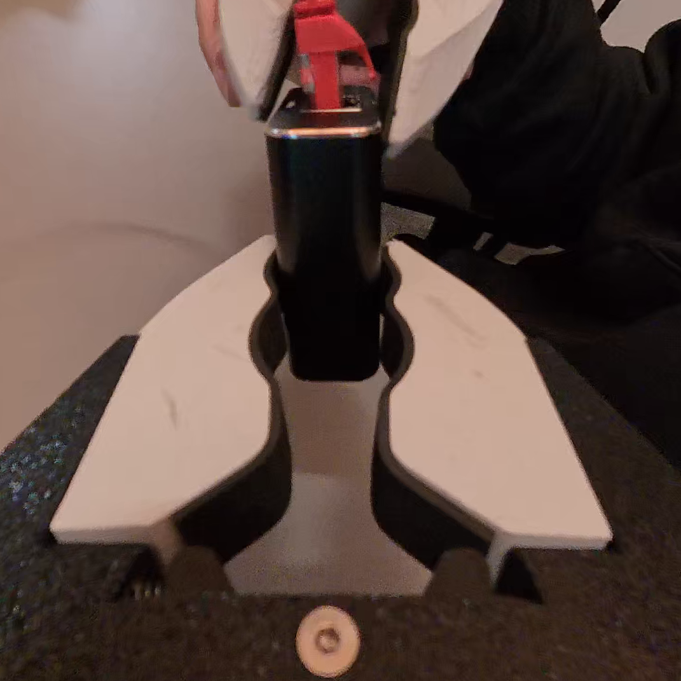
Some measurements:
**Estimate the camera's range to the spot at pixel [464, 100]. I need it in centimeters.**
about 28.2cm

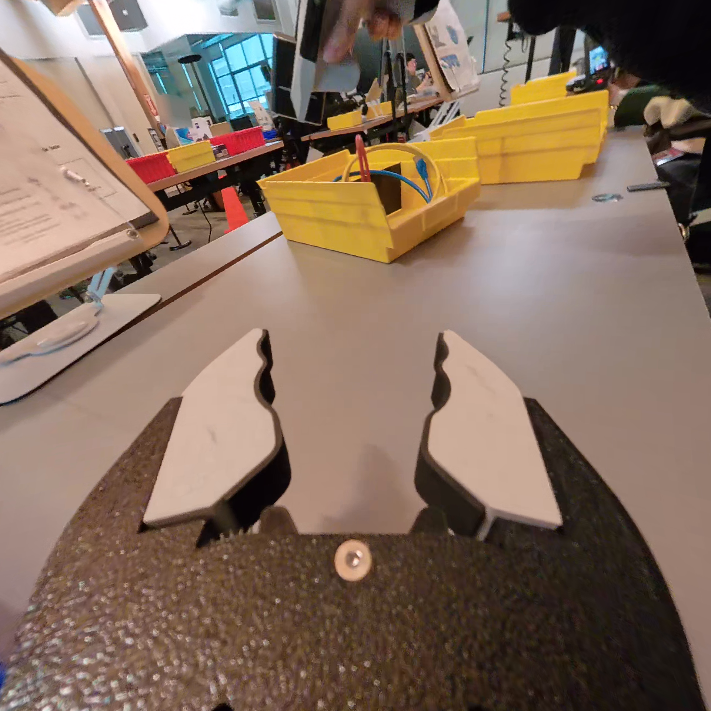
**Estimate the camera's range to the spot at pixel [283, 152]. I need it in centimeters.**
about 433.8cm

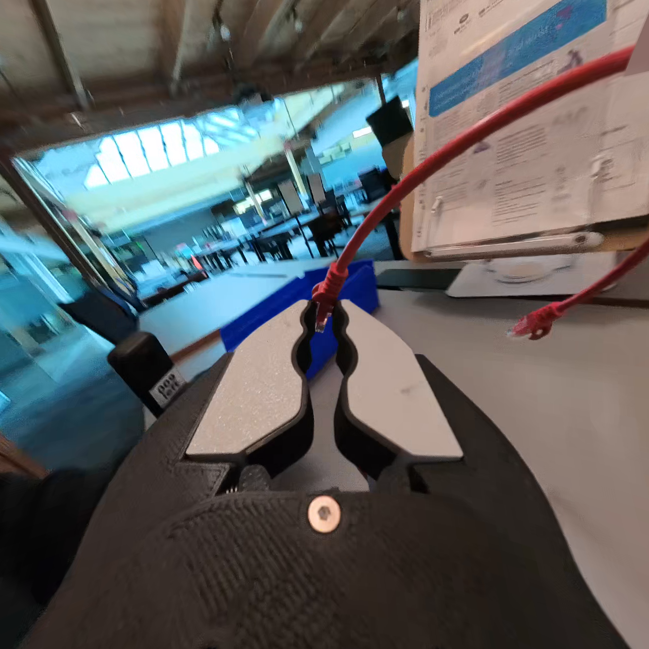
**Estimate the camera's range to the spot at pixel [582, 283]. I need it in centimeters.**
about 40.7cm

